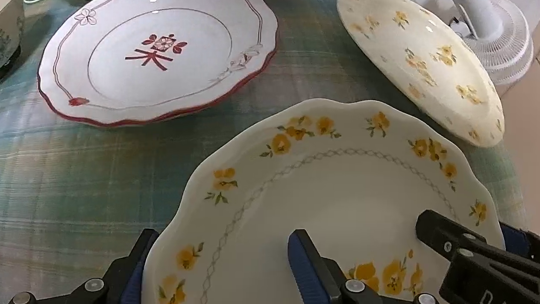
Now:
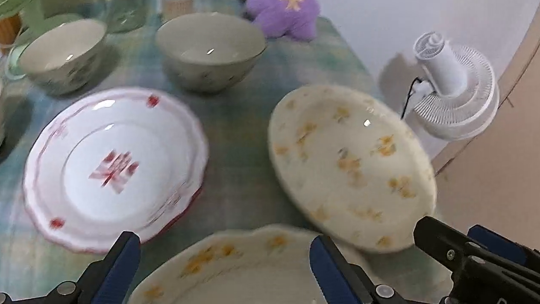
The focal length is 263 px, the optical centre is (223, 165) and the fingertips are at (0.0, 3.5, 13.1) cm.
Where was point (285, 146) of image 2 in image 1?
[358, 25]
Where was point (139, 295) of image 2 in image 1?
[203, 177]
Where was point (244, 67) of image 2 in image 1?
out of view
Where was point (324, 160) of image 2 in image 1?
[394, 54]
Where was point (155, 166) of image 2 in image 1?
[209, 42]
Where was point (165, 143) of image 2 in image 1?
[221, 20]
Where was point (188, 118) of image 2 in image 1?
out of view
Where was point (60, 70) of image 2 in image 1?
out of view
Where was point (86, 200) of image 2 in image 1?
[120, 79]
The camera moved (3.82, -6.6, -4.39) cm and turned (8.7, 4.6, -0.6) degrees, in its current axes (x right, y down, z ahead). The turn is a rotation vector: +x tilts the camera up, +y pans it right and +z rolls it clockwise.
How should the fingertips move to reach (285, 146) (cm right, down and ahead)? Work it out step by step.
Same point in image 1: (358, 25)
Lens distortion: too large to triangulate
Estimated depth: about 23.3 cm
Right of the camera = (x - centre x) * depth / focal length = (285 - 223) * 23.3 / 263 = 5.5 cm
Down from the camera = (y - centre y) * depth / focal length = (146 - 165) * 23.3 / 263 = -1.7 cm
From the fingertips = (right, down, depth) - fingertips = (5.5, -1.7, 23.3) - (0.0, 3.5, 13.1) = (5.5, -5.2, 10.2) cm
Between the fingers? no
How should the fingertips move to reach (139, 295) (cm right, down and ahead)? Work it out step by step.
Same point in image 1: (203, 177)
Lens distortion: too large to triangulate
Estimated depth: about 14.9 cm
Right of the camera: about -5.5 cm
Down from the camera: about 8.4 cm
From the fingertips = (right, down, depth) - fingertips = (-5.5, 8.4, 14.9) - (0.0, 3.5, 13.1) = (-5.5, 4.9, 1.8) cm
Between the fingers? no
